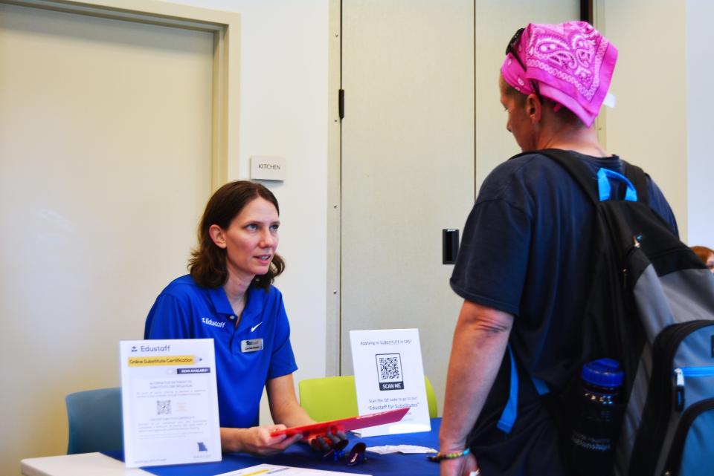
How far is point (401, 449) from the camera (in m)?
1.958
